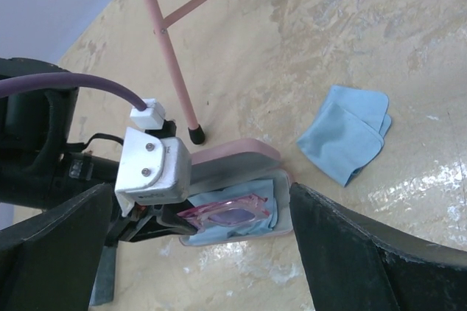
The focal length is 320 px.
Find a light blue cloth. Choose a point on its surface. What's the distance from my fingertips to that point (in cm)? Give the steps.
Where the fingertips would meet: pixel (197, 210), depth ≈ 14.8 cm
Light blue cloth: pixel (341, 141), depth ≈ 31.0 cm
Forward = object depth - fingertip depth = 31.0 - 14.8 = 16.2 cm
Right of the fingertips ≈ 13.8 cm
Down from the fingertips ≈ -3.7 cm
Total distance = √(forward² + right² + down²) = √(16.2² + 13.8² + (-3.7)²) = 21.6 cm
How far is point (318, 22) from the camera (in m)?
0.36
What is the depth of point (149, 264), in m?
0.46
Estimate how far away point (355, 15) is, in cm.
33.2
